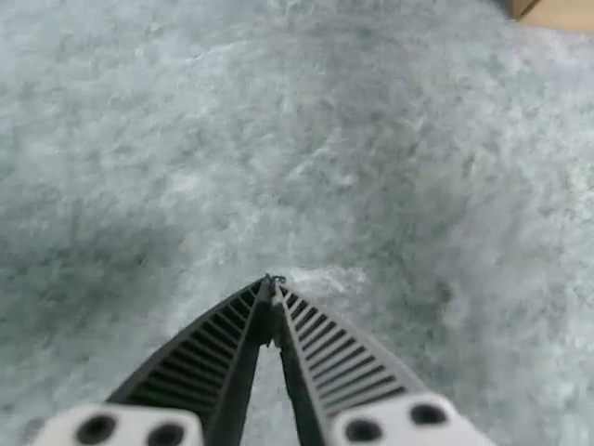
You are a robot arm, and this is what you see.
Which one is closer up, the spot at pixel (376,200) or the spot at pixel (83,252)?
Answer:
the spot at pixel (83,252)
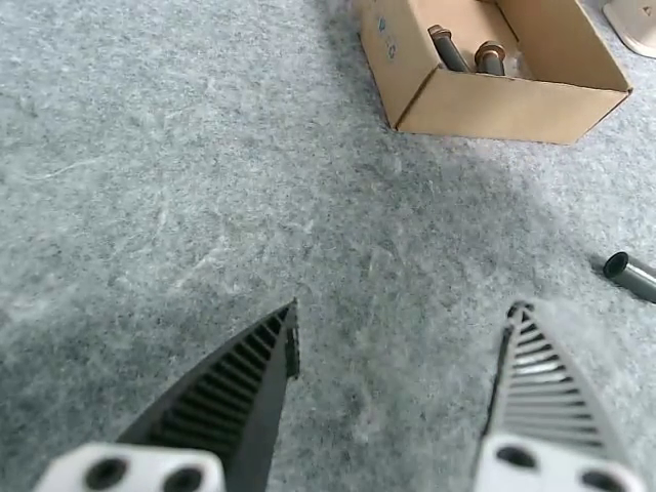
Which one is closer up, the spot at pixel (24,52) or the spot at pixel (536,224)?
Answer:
the spot at pixel (24,52)
